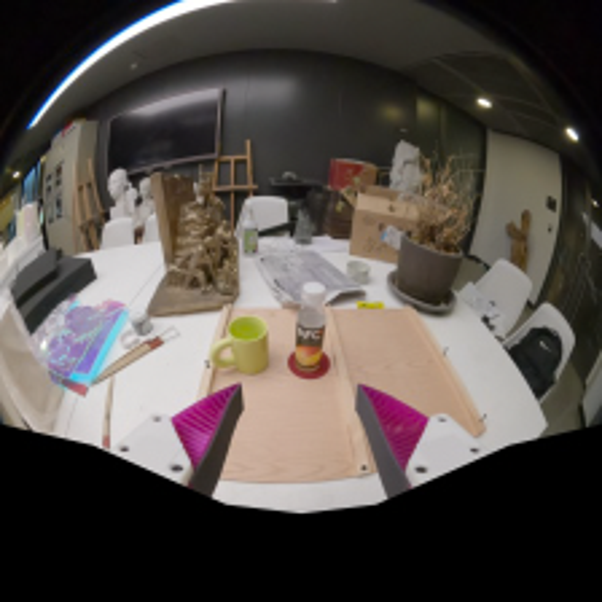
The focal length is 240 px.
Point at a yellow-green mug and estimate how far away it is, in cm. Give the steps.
Pixel: (256, 353)
Opposite edges: (216, 345), (267, 345)
Size in the image = 267 - 216 = 51 px
Real size ≈ 9.6 cm
Depth = focal length * real size / size in the image = 240 * 9.6 / 51 = 45.2 cm
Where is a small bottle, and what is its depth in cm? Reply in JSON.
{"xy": [313, 315], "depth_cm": 39.5}
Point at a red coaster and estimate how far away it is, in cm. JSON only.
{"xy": [323, 364], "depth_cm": 49.1}
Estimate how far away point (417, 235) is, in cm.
68.6
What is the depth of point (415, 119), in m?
1.969
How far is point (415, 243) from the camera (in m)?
0.628
